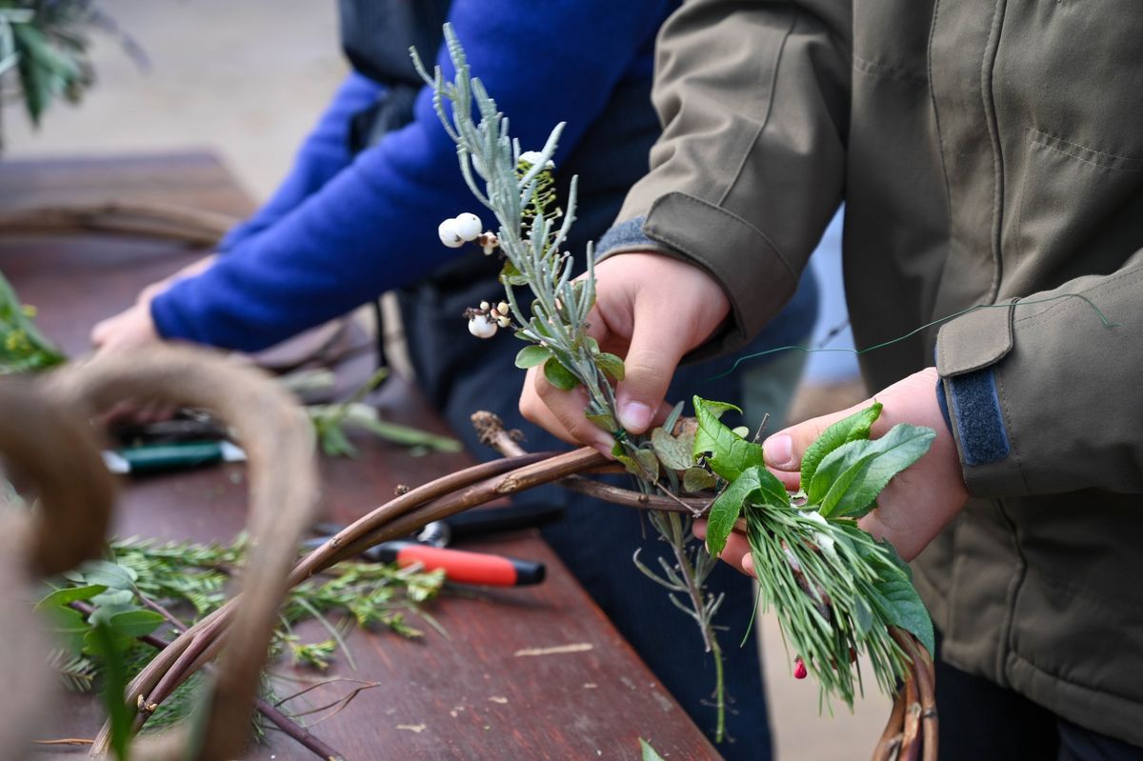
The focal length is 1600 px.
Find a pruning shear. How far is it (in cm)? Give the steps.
Pixel: (459, 559)
Endpoints: (304, 545), (558, 518)
Size in the image = √((558 − 304)² + (545 − 518)²) = 255 px
Physical size ≈ 18.0 cm
Distance from the camera = focal length × physical size / size in the image = 1600 × 18.0 / 255 = 112.9 cm
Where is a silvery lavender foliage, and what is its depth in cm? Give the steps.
Pixel: (553, 304)
Endpoints: (445, 30), (719, 738)
Size in the image = √((719 − 445)² + (738 − 30)²) = 759 px
Physical size ≈ 43.6 cm
Distance from the camera = focal length × physical size / size in the image = 1600 × 43.6 / 759 = 91.9 cm
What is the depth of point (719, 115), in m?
1.069
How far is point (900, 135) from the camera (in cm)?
107.3
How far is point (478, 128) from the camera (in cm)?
88.1
